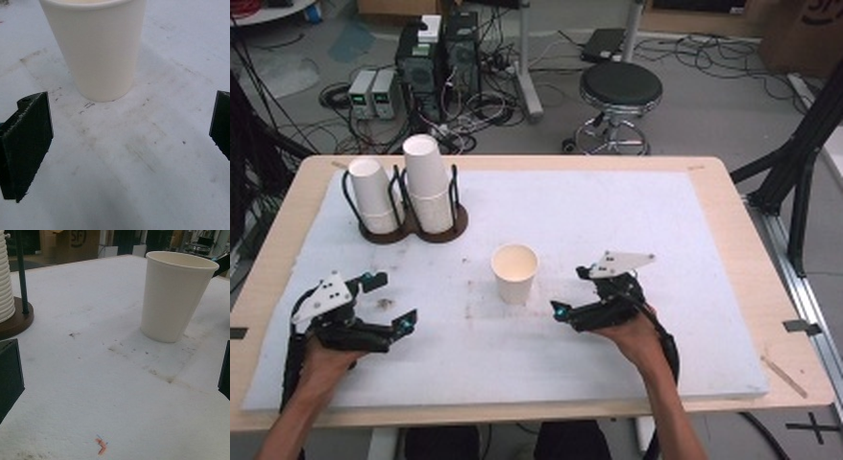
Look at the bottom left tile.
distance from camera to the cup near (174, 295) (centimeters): 21
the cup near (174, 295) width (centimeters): 6
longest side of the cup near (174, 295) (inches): 4
